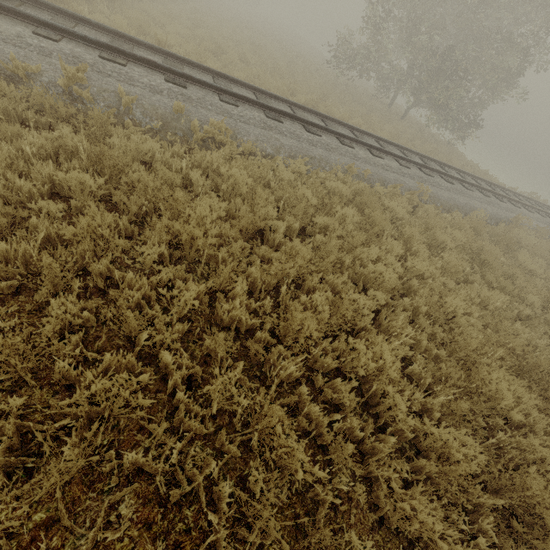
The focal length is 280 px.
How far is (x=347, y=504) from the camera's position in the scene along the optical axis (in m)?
2.78

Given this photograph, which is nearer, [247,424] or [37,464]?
[37,464]

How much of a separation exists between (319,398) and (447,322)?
365 centimetres

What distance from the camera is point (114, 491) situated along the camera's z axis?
2.21 metres

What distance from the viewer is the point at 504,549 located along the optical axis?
9.78 feet

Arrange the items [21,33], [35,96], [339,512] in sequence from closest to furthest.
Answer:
[339,512], [35,96], [21,33]

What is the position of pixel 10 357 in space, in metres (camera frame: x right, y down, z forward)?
(-2.18, 0.68, 2.27)

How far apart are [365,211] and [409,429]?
4770 millimetres

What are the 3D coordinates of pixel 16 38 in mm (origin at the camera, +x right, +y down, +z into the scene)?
(-5106, -4681, 5438)

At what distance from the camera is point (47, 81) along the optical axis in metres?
5.18

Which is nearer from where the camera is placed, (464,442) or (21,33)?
(464,442)

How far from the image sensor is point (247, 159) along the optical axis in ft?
22.2

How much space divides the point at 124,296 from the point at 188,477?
75.6 inches

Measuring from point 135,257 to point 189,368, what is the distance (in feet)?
5.82

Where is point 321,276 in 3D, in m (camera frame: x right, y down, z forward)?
(0.82, 0.02, 4.84)

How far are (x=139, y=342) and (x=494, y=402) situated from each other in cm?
501

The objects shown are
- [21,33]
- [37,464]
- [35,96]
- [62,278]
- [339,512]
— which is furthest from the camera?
[21,33]

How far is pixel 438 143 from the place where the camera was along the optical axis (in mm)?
19719

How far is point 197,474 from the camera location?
231cm

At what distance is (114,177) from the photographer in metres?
4.31

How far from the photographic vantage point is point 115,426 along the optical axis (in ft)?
8.17

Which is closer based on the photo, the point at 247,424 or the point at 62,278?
the point at 247,424
